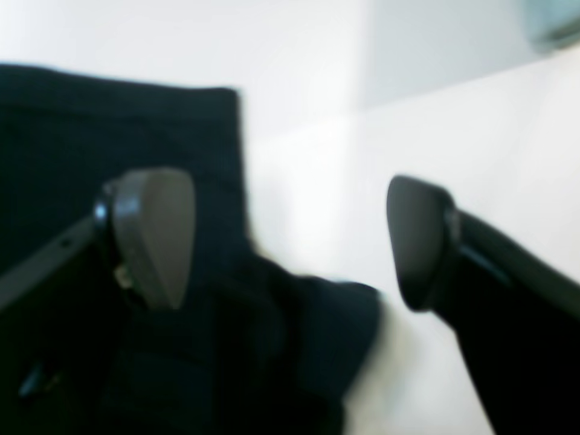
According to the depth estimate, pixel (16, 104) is 165 mm from the camera.
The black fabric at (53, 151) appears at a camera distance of 170 mm.
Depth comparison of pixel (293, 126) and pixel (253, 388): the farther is pixel (293, 126).
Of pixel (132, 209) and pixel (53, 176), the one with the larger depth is pixel (53, 176).
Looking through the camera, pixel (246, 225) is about 188 mm away.
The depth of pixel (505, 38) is 228 mm.
